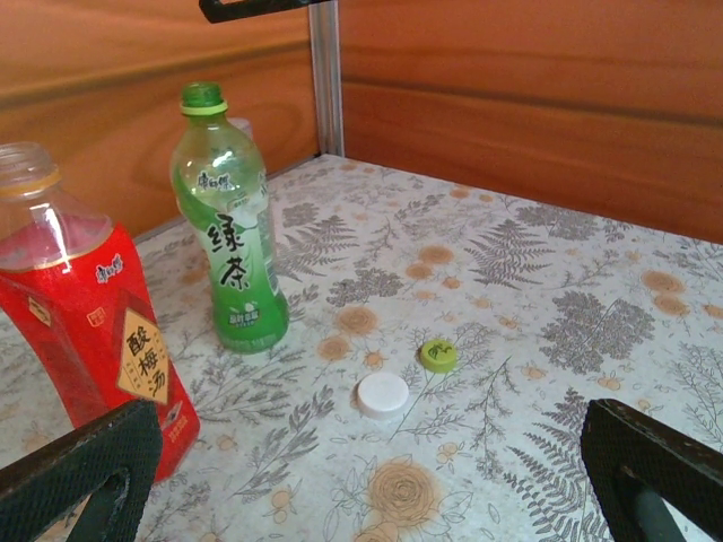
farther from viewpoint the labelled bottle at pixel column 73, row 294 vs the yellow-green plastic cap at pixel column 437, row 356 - the yellow-green plastic cap
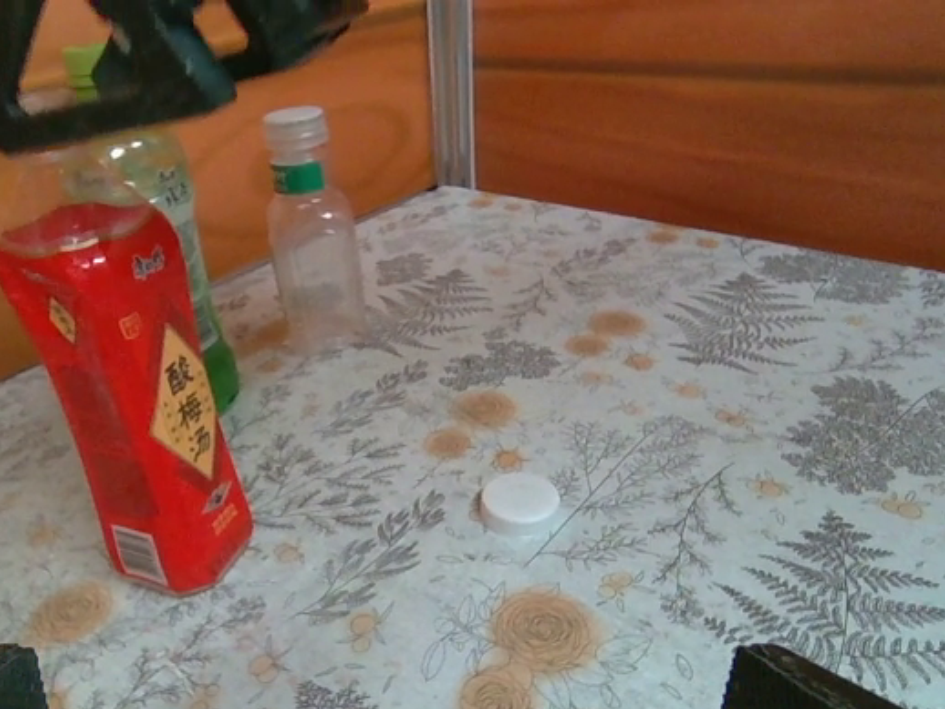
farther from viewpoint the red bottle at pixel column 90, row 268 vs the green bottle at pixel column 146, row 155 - the green bottle
